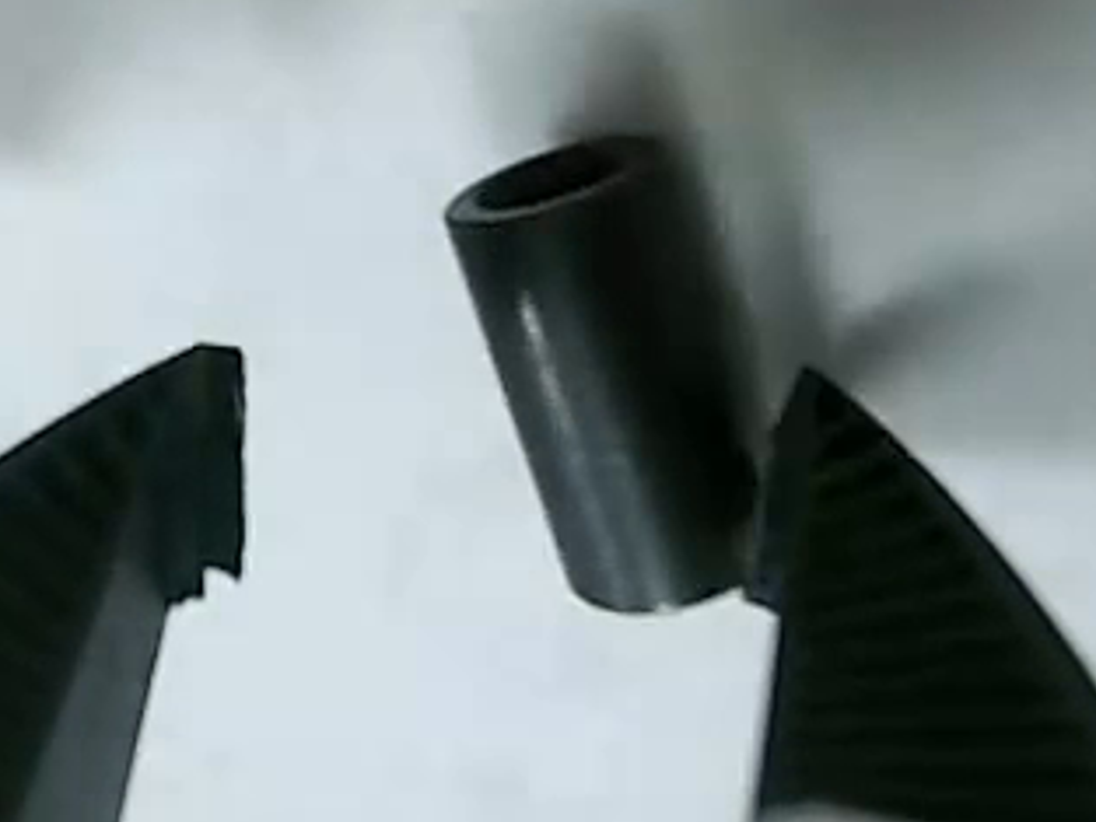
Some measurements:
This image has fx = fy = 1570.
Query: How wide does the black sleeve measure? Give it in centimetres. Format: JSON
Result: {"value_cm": 2.0}
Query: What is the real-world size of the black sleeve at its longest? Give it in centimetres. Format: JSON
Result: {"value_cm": 3.9}
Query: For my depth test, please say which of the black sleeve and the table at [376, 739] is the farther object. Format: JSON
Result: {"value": "table"}
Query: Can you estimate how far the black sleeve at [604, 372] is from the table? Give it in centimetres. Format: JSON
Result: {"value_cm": 7.1}
